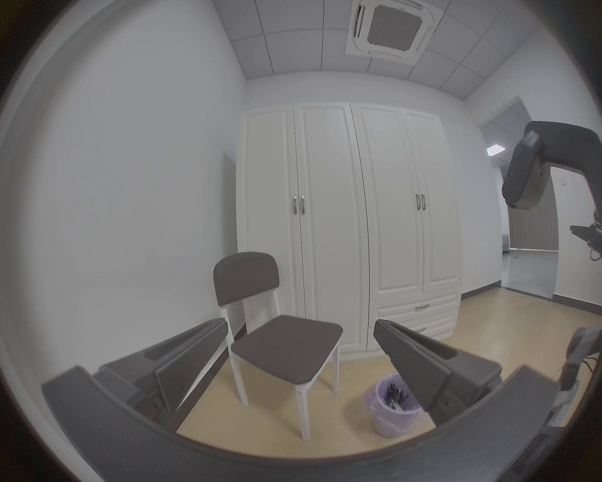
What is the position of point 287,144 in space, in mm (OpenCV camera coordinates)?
(-80, -615, 938)

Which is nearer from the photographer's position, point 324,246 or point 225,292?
point 225,292

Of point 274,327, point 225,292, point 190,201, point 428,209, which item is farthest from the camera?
point 428,209

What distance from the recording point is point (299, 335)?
64.4 cm

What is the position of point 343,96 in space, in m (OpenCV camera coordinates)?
(0.490, -1.676, 1.451)

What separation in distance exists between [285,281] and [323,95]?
6.553 ft

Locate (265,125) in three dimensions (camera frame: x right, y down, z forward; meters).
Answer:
(-0.237, -0.779, 0.944)

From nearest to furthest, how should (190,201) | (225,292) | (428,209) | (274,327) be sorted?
(225,292) < (274,327) < (190,201) < (428,209)

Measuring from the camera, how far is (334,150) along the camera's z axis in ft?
3.029

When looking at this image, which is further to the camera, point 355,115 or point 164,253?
point 355,115

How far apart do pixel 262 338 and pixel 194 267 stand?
553 mm

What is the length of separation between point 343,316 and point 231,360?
0.674 m

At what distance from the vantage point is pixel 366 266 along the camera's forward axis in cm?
92.6

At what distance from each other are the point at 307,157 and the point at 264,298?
0.913 m

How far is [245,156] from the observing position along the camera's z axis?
3.132ft

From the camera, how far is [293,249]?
947 millimetres

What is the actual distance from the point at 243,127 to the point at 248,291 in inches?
41.80

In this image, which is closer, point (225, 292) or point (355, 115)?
point (225, 292)

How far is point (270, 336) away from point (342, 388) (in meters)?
0.562

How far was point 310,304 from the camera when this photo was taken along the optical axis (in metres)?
0.948

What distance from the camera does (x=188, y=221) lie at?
79.8 centimetres

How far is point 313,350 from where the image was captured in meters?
0.532

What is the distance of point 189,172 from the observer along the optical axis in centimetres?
79.0
